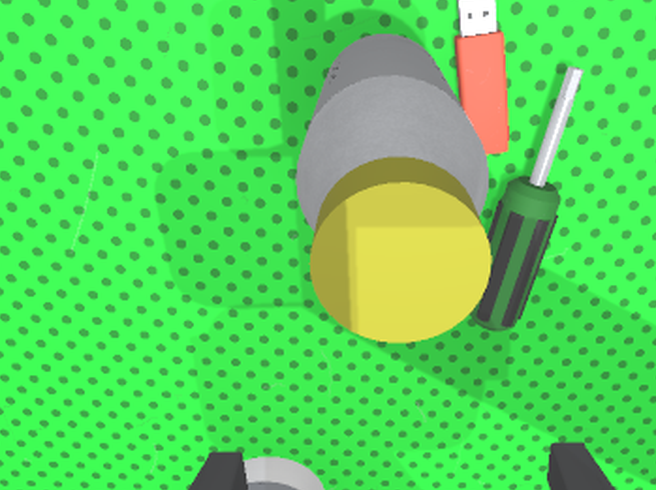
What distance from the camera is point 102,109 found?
8.89 inches

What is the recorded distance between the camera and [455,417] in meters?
0.279

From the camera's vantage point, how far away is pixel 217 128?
0.226 m

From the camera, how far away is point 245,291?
25.6 centimetres

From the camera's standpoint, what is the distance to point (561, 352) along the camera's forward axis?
0.852ft

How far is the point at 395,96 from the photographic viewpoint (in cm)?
12.4

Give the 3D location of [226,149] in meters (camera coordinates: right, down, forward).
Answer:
(-0.037, -0.036, 0.229)

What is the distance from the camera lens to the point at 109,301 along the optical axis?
0.859 feet

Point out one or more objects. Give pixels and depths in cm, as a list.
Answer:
- bottle [399, 211]: 9.6 cm
- USB stick [482, 70]: 20.1 cm
- screwdriver [525, 226]: 21.3 cm

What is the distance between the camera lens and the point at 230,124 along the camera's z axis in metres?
0.225
